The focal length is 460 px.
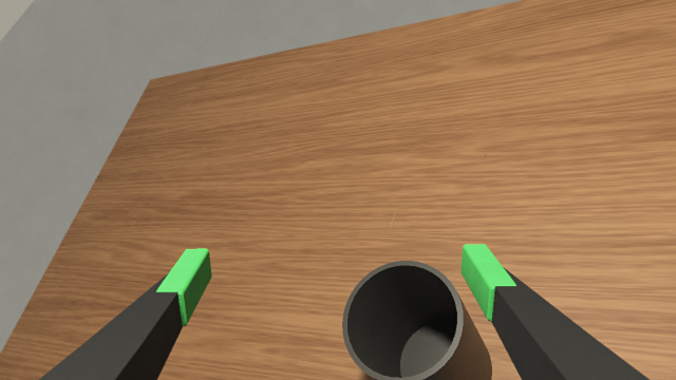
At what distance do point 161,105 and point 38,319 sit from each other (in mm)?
325

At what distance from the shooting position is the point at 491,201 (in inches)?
15.06

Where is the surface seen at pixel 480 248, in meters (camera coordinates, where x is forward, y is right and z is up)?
(0.147, 0.045, -0.019)

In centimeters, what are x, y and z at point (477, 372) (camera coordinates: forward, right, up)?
(27.3, 8.3, -10.8)

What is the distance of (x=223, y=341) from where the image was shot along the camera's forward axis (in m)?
0.412

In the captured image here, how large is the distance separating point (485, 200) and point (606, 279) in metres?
0.107

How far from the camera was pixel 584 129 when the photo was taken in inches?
15.14

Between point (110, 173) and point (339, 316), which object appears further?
point (110, 173)

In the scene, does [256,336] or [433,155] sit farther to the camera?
[433,155]

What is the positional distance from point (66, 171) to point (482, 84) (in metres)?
2.590

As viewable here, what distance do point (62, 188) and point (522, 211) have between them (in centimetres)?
257.9

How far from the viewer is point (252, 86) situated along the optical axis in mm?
613

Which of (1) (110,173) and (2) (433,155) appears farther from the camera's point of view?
(1) (110,173)

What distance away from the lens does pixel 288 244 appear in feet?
1.452

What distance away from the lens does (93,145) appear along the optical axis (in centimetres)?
251.9

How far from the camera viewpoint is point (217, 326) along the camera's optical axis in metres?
0.423

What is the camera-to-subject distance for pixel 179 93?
0.679m
